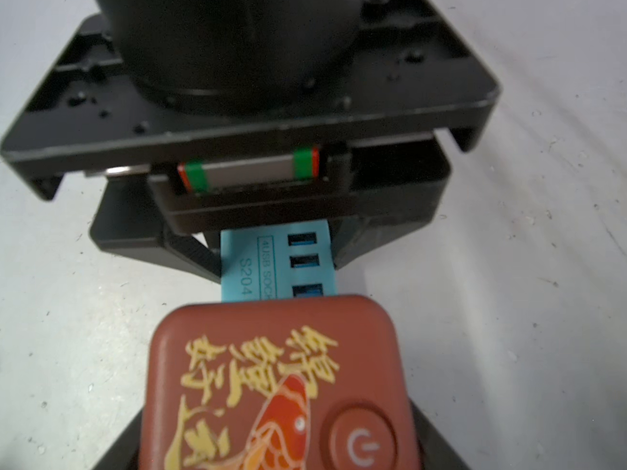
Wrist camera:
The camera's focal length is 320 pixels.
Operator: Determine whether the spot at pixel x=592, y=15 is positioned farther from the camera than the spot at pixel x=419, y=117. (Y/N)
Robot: Y
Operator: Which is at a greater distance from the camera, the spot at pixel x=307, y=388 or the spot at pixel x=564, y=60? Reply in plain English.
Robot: It's the spot at pixel x=564, y=60.
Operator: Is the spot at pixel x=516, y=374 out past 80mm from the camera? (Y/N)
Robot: Y
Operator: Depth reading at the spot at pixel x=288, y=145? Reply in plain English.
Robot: 64mm.
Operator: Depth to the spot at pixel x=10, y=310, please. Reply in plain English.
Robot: Roughly 152mm from the viewpoint.
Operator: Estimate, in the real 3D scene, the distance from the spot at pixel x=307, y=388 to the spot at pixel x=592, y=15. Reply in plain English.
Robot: Roughly 319mm.
